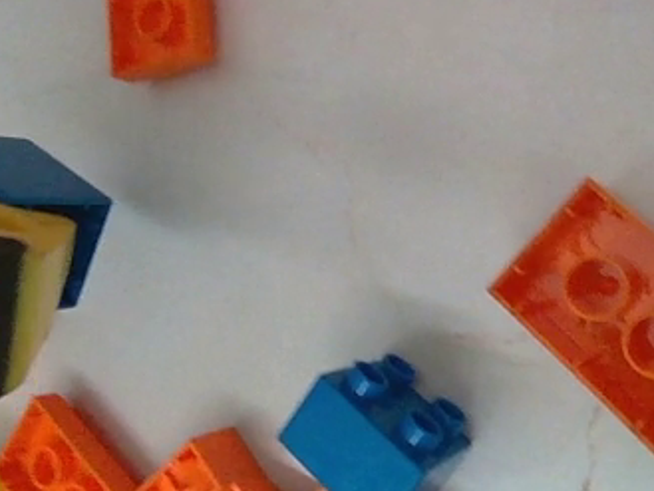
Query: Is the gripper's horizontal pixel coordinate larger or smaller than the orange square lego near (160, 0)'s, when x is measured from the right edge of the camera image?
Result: smaller
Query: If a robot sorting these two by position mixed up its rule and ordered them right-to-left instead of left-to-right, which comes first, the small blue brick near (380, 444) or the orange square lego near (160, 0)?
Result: the small blue brick
